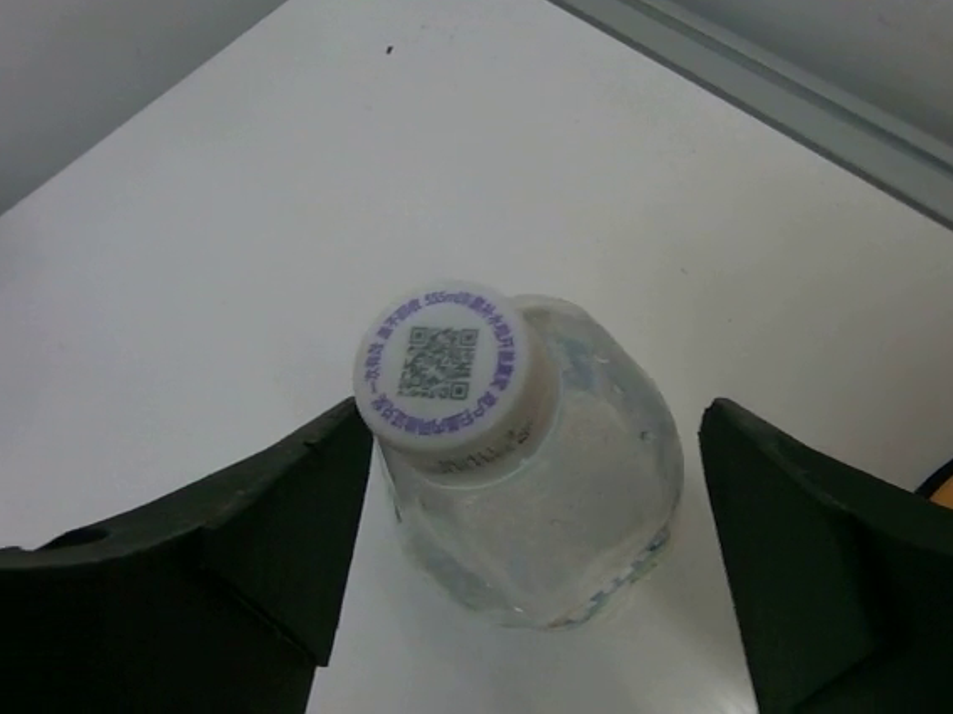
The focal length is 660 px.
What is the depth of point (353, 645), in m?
0.265
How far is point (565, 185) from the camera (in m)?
0.351
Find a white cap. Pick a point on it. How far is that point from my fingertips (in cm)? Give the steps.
Where the fingertips would meet: at (536, 415), depth ≈ 14.9 cm
White cap: at (456, 382), depth ≈ 10.0 cm
Ahead = object depth − fingertip depth = 10.0 − 14.9 = -4.9 cm
Right of the fingertips ≈ -1.1 cm
Down from the fingertips ≈ -1.2 cm
Distance = √(ahead² + right² + down²) = √((-4.9)² + (-1.1)² + (-1.2)²) = 5.2 cm
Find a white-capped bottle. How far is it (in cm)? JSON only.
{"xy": [530, 446], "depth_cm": 11.1}
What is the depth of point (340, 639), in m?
0.268
